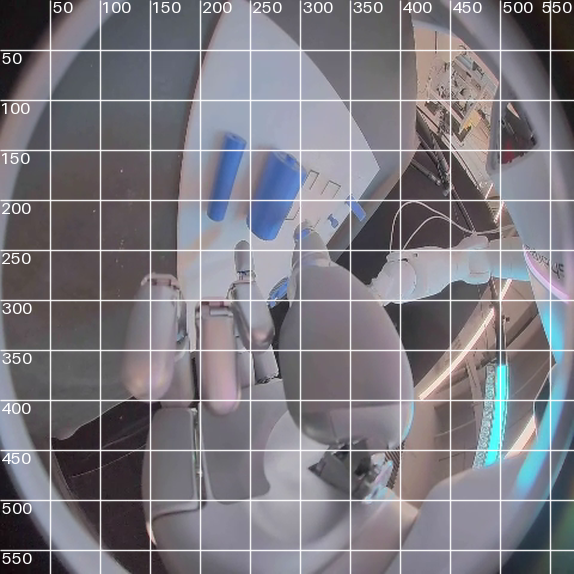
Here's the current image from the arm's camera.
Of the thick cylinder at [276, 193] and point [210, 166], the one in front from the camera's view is point [210, 166].
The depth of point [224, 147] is 8.1cm.
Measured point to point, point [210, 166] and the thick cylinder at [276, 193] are 5.2cm apart.
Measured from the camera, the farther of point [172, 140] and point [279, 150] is point [279, 150].
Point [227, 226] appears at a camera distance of 14.5cm.
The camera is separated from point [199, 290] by 18.6cm.
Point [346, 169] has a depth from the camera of 20.8cm.
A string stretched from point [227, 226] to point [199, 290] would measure 8.1cm.
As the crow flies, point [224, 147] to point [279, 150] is 5.1cm.
